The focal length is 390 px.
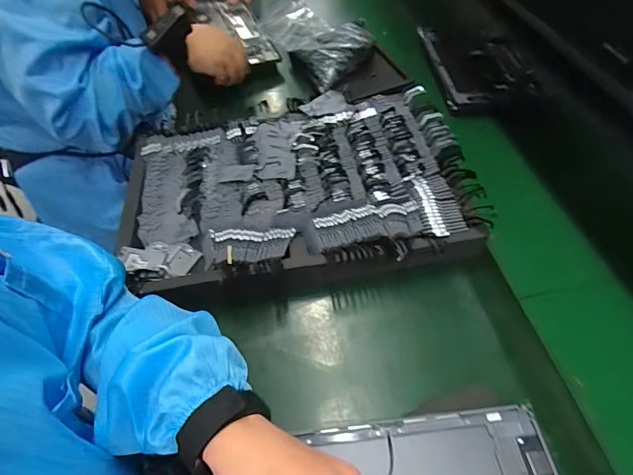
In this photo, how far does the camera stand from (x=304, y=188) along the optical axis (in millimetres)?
493

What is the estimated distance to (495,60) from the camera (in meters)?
0.713

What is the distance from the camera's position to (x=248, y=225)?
18.52 inches

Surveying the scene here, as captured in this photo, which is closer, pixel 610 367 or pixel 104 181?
pixel 610 367

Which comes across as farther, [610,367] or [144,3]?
[144,3]

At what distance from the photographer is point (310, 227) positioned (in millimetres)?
459

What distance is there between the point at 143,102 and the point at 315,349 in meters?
0.435

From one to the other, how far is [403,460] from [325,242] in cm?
22.7

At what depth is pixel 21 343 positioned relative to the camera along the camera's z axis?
0.241 metres

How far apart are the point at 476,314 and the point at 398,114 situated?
0.305 m

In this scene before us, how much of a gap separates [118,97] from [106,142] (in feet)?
0.233

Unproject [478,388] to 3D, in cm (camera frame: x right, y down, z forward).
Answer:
(15.3, 14.2, 36.7)

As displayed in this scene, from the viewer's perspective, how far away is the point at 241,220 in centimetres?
47.8

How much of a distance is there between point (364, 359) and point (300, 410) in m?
0.082

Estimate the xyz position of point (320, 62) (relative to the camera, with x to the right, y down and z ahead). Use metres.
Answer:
(0.008, -0.304, 0.676)

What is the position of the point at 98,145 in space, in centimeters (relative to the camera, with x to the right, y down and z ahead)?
(-33.1, -13.9, 59.0)

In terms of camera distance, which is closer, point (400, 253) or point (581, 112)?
point (400, 253)

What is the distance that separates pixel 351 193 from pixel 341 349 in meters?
0.190

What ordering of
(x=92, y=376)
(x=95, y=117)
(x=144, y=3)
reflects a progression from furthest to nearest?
(x=144, y=3) > (x=95, y=117) > (x=92, y=376)

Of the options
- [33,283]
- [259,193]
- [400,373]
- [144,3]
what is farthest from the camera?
[144,3]

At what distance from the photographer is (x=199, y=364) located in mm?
271

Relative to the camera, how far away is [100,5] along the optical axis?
0.541m

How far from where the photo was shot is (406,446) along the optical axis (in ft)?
1.110
